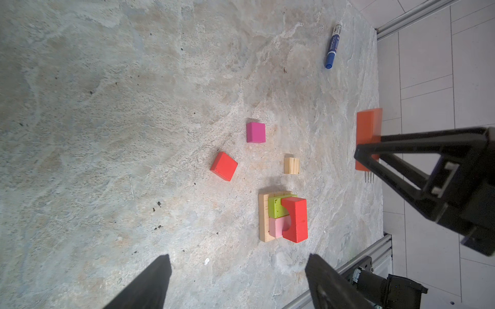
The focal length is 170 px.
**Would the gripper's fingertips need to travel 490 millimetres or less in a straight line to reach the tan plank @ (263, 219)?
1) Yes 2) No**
1

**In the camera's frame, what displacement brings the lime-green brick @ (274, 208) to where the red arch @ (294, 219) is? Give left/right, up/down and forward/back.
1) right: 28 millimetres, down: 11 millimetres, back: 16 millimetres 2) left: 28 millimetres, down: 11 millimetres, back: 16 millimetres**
1

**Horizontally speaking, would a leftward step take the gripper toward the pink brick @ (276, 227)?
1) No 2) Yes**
1

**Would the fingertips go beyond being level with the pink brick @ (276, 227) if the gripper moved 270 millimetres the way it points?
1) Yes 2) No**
1

